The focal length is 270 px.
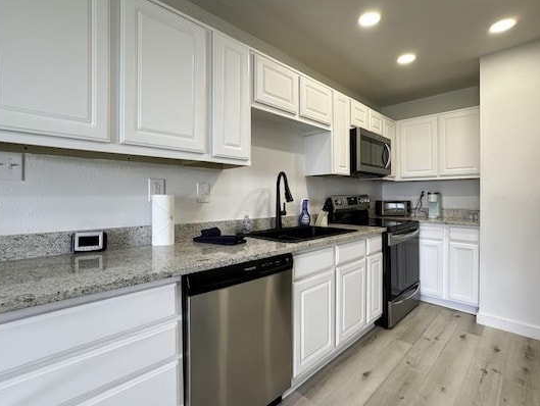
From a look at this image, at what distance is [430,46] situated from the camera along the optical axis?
2257 millimetres

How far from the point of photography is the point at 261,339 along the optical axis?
1365mm

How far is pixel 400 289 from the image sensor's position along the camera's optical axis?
8.25 feet

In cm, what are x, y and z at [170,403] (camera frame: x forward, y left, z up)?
(107, 38, -78)

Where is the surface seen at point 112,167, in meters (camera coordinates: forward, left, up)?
(1.50, 0.85, 0.19)

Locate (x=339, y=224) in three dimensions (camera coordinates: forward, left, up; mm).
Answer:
(2714, -718, -224)

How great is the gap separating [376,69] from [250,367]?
2.84m

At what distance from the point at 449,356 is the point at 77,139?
2.67 meters

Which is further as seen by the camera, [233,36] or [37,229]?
[233,36]

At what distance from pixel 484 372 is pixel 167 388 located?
2.01m

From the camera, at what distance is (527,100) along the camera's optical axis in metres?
2.19

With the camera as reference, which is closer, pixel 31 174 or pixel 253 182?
pixel 31 174

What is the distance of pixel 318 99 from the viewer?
221cm

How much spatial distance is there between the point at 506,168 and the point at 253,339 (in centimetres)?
259

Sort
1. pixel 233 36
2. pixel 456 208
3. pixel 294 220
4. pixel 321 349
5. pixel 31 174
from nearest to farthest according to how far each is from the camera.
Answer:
pixel 31 174 → pixel 321 349 → pixel 233 36 → pixel 294 220 → pixel 456 208

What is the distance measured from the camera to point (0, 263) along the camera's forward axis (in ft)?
3.82

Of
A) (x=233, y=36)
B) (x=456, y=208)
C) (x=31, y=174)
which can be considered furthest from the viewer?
(x=456, y=208)

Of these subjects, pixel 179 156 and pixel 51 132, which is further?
pixel 179 156

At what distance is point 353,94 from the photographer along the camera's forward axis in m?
3.36

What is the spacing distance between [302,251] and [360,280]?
80 centimetres

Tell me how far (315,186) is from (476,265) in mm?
1748

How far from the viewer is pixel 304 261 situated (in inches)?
63.4

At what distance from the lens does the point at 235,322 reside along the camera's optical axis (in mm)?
1240
